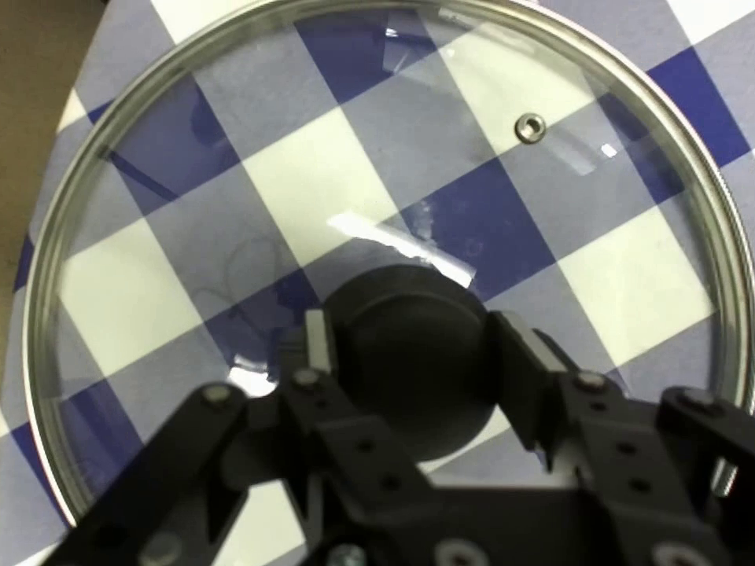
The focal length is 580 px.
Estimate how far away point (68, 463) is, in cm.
20.9
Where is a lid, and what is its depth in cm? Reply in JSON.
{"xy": [348, 138], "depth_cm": 20.7}
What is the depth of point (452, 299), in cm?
16.1
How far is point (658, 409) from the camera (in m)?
0.122
